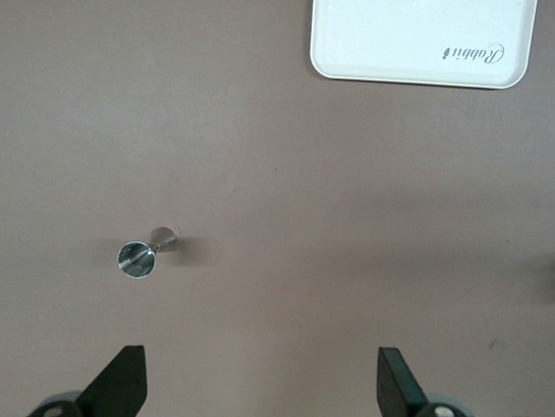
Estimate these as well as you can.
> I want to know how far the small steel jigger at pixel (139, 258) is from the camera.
19.8 inches
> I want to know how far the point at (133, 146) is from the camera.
23.3 inches
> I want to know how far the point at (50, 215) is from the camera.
24.0 inches
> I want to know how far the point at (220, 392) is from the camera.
25.4 inches
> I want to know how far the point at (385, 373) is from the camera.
5.5 inches
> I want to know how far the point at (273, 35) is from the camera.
22.2 inches
